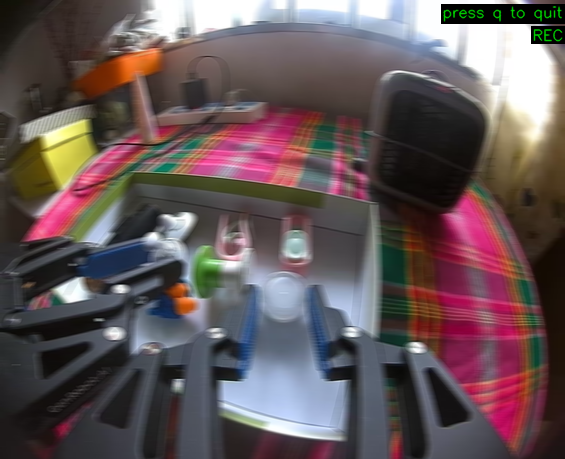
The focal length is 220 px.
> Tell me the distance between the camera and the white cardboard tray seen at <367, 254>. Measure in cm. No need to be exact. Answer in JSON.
{"value_cm": 14}
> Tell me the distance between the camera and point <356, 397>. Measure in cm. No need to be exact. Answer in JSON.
{"value_cm": 5}
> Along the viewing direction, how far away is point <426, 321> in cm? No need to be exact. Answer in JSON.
{"value_cm": 12}
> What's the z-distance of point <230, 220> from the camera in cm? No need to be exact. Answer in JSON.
{"value_cm": 18}
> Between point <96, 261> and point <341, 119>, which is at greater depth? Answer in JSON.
{"value": "point <341, 119>"}
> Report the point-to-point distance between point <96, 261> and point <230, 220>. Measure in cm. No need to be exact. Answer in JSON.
{"value_cm": 11}
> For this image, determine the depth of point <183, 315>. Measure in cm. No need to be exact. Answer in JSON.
{"value_cm": 13}
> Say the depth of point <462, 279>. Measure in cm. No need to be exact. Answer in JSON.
{"value_cm": 14}
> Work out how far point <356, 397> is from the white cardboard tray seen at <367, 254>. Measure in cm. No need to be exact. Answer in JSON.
{"value_cm": 10}
